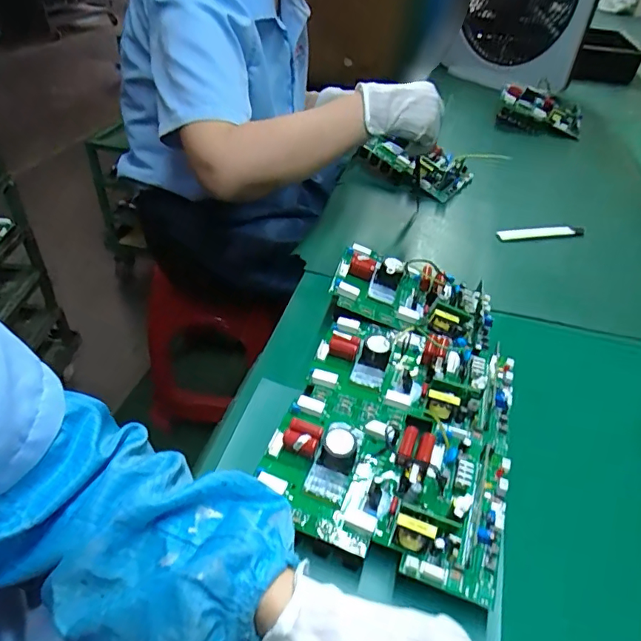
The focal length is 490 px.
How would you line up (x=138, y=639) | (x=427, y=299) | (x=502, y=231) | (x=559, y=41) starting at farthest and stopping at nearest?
(x=559, y=41) → (x=502, y=231) → (x=427, y=299) → (x=138, y=639)

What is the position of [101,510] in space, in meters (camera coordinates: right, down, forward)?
(-0.138, 0.120, 0.310)

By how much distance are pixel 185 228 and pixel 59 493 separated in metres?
0.61

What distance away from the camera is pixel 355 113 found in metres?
0.60

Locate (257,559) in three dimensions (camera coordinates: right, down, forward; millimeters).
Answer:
(-34, 129, 266)

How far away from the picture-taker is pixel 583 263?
672 mm

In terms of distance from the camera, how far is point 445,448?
0.39 metres

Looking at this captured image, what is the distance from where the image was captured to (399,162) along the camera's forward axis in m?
0.81

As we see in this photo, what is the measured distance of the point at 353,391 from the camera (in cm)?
43.9

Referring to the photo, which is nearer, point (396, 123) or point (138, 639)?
point (138, 639)

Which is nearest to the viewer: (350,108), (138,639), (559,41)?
(138,639)

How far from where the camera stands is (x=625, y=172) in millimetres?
983

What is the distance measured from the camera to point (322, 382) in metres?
0.44

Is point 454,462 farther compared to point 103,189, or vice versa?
point 103,189

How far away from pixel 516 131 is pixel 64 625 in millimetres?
1173

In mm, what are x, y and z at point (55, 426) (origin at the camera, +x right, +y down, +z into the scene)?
(-172, 69, 320)

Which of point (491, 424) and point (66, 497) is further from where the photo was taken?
point (491, 424)

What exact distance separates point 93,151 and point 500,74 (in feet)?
4.04

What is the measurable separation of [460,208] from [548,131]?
1.532 feet

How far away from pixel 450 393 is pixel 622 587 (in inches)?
11.54

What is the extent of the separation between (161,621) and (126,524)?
5.8 centimetres

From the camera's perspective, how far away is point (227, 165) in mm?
585

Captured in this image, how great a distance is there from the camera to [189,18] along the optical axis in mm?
629
